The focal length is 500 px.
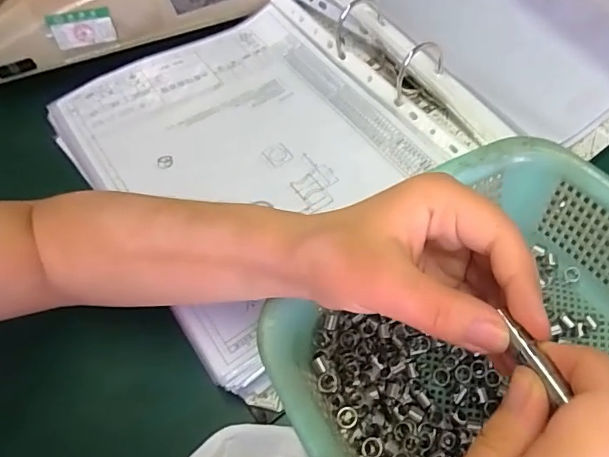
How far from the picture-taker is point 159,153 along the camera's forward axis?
16.49 inches

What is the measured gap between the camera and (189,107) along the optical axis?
1.467 feet

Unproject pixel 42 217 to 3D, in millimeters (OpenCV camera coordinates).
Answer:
(-144, -7, 323)

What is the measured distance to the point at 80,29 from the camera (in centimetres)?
46.6

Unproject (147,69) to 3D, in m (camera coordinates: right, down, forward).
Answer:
(-0.130, -0.138, 0.469)

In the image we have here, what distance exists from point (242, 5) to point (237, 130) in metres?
0.154

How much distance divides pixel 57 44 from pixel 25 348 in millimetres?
256

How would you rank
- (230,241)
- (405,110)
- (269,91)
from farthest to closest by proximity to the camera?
(269,91) > (405,110) > (230,241)

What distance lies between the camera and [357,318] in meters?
0.304

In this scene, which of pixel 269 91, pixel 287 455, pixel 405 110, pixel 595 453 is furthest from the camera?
pixel 269 91

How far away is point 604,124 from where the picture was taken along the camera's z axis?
39.0 centimetres

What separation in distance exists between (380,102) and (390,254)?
0.253 m

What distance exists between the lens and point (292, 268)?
22.6 centimetres

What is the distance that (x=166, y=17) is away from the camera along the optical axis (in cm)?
48.5

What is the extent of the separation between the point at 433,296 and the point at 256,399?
0.566 ft

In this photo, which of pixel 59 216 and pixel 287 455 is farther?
pixel 59 216

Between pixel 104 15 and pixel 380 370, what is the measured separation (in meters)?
0.381

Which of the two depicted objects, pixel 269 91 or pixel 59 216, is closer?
pixel 59 216

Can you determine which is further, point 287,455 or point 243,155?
point 243,155

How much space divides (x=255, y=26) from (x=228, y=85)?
0.082 m

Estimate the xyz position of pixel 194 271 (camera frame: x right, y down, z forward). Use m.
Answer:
(-0.054, 0.022, 0.275)

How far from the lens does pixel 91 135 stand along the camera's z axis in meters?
0.439

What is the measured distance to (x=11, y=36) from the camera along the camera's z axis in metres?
0.461
